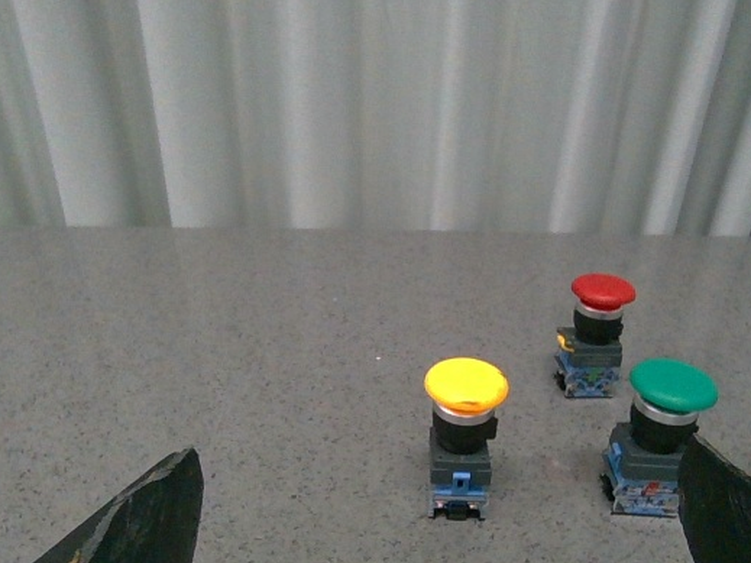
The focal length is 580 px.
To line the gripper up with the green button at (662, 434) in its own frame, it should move 12.5 centimetres right and 10.8 centimetres down.
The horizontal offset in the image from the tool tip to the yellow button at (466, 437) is 3.2 centimetres right.
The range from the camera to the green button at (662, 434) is 27.3 centimetres.
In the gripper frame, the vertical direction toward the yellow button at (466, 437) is down.
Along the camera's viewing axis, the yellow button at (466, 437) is 27.0 centimetres out.
